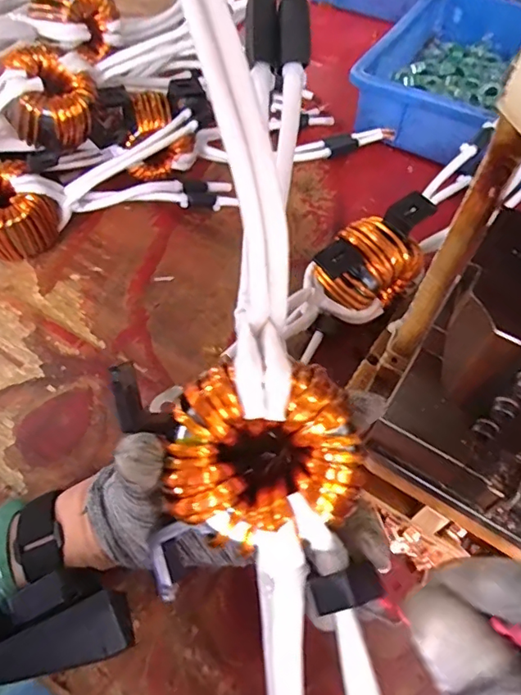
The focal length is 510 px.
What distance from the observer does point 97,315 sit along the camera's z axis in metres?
0.442

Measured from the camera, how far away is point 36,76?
40.4cm

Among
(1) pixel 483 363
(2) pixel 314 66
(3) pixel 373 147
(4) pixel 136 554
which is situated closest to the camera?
(1) pixel 483 363

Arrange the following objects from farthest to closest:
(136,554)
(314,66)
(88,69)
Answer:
(314,66) > (88,69) > (136,554)

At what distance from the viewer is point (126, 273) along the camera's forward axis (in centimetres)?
47.0

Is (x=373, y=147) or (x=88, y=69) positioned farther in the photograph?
(x=373, y=147)

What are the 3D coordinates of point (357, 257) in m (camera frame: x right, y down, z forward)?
(0.071, -0.067, 0.380)

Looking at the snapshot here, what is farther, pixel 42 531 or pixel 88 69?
pixel 88 69

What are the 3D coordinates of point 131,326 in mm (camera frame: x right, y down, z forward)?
(-113, -19, 435)

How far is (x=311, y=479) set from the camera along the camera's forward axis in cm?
19.7

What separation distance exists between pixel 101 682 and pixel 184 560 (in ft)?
0.333

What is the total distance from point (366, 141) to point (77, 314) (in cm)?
37.0

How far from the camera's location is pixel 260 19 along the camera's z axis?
0.228 meters

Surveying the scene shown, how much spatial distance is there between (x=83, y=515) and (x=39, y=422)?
13.4 centimetres

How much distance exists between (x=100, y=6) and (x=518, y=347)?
478 millimetres

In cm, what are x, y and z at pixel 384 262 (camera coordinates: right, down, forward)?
(9.5, -6.7, 40.2)

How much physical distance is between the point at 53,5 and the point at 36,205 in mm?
185

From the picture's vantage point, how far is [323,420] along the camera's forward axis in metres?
0.187

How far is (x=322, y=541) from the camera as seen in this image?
0.649 feet

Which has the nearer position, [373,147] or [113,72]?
[113,72]

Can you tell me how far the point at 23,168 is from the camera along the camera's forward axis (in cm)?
42.9

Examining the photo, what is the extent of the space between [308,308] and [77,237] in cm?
24.8

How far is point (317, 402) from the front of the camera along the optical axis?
190mm
